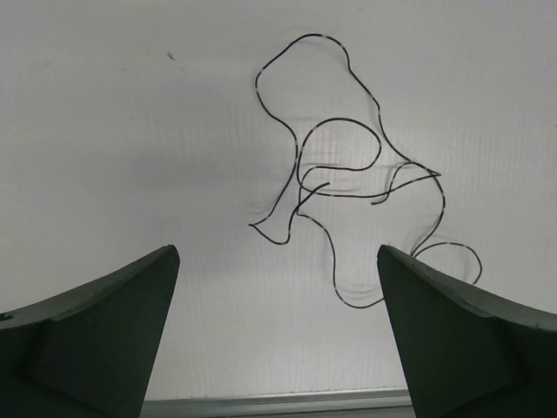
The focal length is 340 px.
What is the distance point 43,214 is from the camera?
0.253 metres

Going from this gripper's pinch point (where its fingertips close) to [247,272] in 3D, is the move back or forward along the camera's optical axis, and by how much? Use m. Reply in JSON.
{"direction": "forward", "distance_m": 0.118}

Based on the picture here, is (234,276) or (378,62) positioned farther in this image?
(234,276)

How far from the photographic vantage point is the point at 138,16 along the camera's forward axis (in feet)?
0.735

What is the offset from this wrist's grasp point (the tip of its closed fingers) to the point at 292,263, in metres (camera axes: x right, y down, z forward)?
(0.021, 0.019, 0.117)

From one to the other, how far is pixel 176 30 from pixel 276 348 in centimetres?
25.2

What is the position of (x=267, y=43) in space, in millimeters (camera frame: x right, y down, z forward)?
(0, -119, 230)

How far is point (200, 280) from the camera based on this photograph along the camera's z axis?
268mm

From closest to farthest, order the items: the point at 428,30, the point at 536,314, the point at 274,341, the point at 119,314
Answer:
1. the point at 536,314
2. the point at 119,314
3. the point at 428,30
4. the point at 274,341

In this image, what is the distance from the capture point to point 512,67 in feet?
0.767

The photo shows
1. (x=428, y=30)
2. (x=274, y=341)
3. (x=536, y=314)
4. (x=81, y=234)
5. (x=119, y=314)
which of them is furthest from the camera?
(x=274, y=341)

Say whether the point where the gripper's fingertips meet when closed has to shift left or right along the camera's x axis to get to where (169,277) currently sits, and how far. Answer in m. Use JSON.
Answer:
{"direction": "left", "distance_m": 0.038}

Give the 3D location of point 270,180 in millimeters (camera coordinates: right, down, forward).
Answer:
(2, -27, 252)

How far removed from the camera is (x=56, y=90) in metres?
0.234

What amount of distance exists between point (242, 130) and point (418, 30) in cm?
14.2

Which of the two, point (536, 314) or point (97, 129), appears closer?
point (536, 314)

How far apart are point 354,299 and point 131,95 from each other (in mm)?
227

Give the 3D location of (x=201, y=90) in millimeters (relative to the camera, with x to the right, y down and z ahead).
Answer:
(-46, -89, 236)

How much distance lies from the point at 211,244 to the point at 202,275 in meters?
0.027

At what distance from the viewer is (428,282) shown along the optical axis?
0.097 m

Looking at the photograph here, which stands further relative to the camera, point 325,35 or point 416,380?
point 325,35

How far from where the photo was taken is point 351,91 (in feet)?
0.781

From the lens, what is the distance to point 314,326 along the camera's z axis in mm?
280

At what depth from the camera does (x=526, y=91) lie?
23.8cm

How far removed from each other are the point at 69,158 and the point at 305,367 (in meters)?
0.249

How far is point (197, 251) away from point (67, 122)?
129 mm

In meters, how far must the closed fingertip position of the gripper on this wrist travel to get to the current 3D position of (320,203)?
0.118
